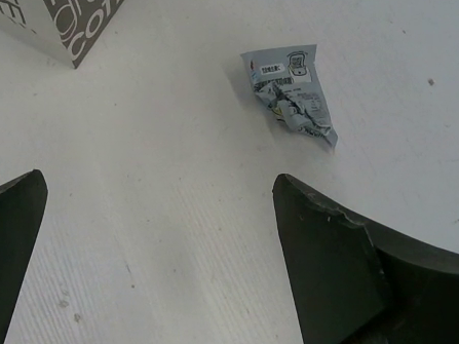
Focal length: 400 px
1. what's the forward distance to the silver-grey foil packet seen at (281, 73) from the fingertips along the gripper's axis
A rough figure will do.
Around 20 cm
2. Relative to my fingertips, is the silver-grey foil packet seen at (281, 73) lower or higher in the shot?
Higher
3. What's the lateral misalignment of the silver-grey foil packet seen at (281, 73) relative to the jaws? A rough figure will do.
10 cm to the right
